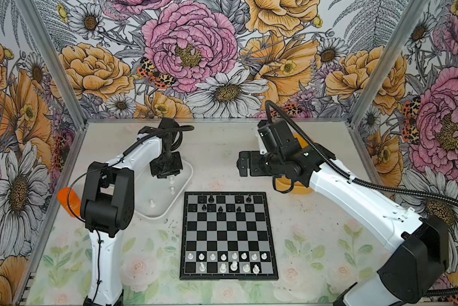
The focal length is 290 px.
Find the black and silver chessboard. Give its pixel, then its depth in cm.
(233, 239), 88.8 cm
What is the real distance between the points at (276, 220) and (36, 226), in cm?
80.0
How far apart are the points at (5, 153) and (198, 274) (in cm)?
64.6
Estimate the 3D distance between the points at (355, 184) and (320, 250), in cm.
45.9
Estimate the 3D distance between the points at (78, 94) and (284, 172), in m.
0.94
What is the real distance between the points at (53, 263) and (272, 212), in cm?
69.8
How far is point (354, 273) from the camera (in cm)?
84.0
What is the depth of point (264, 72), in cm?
111.2
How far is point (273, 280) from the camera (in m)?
0.82
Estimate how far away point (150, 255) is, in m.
0.87
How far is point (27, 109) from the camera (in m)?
0.92
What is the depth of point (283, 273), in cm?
83.6
